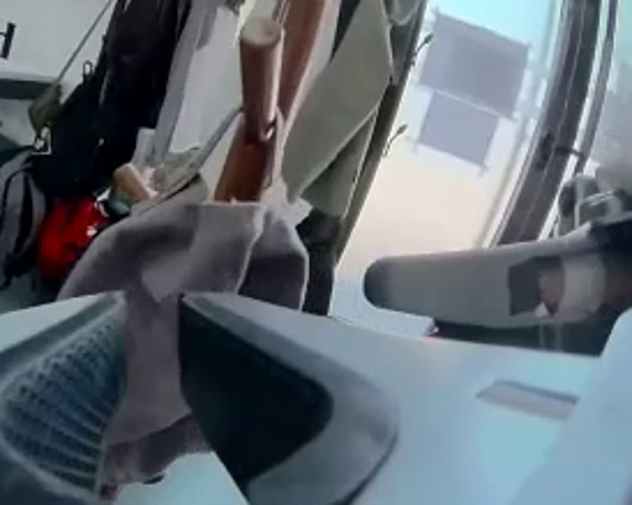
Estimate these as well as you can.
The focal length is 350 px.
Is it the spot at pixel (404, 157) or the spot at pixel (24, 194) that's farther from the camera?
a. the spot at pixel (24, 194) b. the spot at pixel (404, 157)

b.

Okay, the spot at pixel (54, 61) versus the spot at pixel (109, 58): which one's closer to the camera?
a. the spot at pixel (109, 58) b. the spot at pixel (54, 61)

a.

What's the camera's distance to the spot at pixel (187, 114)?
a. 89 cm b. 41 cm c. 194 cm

a.

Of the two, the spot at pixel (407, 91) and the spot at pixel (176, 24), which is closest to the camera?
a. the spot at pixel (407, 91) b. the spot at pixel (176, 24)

b.

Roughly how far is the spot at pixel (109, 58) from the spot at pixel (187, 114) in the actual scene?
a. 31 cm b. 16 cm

a.

